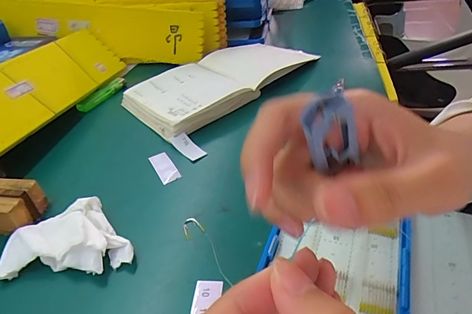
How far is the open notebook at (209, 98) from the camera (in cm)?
46.8
